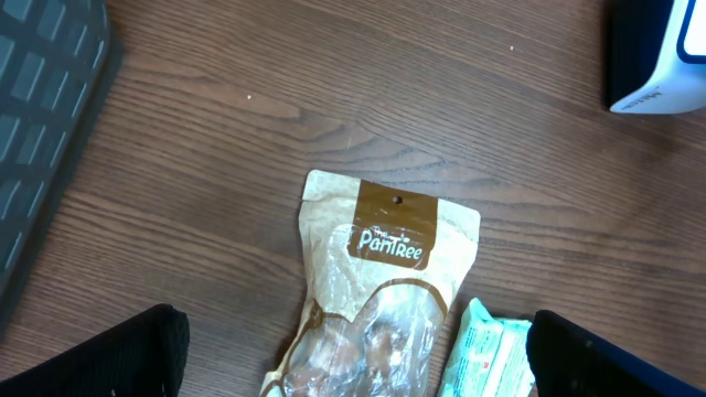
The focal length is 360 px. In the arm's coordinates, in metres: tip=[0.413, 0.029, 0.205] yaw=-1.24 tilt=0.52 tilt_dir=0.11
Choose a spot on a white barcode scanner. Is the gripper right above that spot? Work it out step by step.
White barcode scanner: at (655, 86)
Spot straight below the gripper: (324, 254)
Offset right in the picture ≈ 0.262 m
Offset up in the picture ≈ 0.135 m
Picture right, in the arm's axes = (cos(yaw), sin(yaw)) = (cos(-1.24), sin(-1.24)) = (0.325, -0.946)
Picture up, in the arm's axes = (-sin(yaw), cos(yaw)) = (0.946, 0.325)
Move = offset right · picture right + offset up · picture up = 0.262 · (0.325, -0.946) + 0.135 · (0.946, 0.325) = (0.213, -0.204) m
Target = tip + move = (0.413, 0.029) + (0.213, -0.204) = (0.626, -0.175) m
Length of the move = √(0.213² + (-0.204)²) = 0.295 m
Lined up (within 0.02 m)? 0.295 ≥ 0.02, so no
